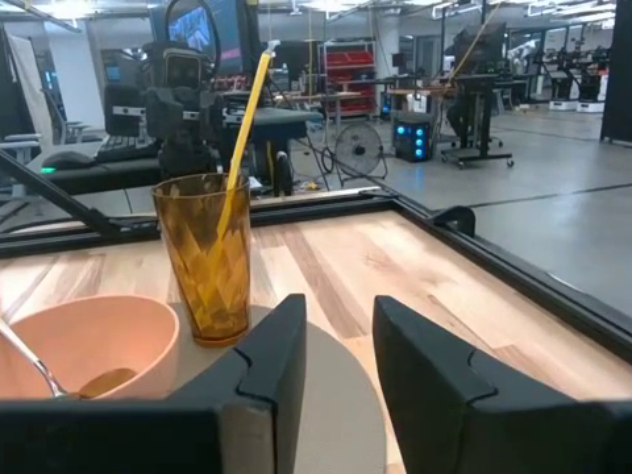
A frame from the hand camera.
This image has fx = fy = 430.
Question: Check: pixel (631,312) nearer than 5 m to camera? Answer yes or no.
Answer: yes

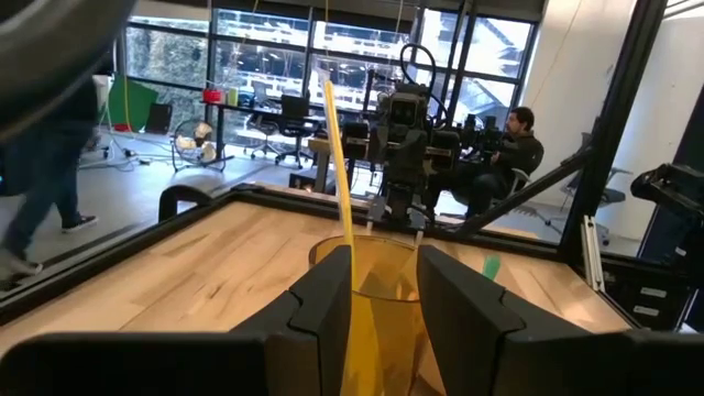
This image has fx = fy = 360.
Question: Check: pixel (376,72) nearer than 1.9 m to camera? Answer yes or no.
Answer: no

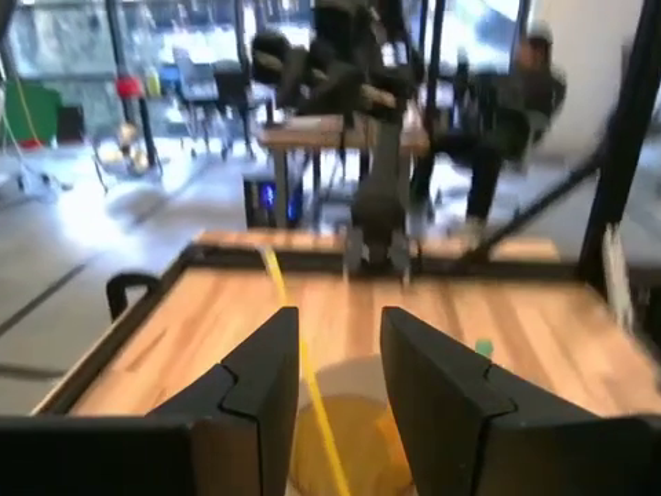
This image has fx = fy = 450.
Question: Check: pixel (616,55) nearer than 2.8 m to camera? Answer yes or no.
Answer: no

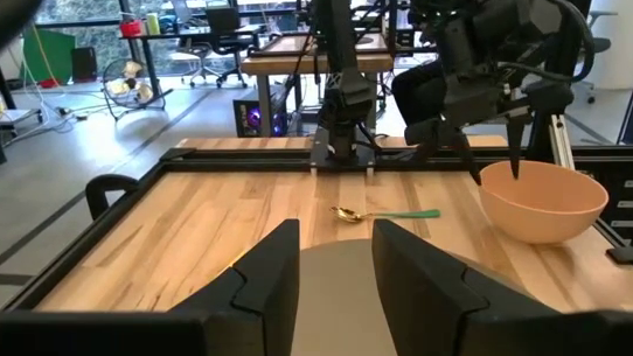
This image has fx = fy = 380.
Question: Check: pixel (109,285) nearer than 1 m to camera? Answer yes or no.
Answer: yes

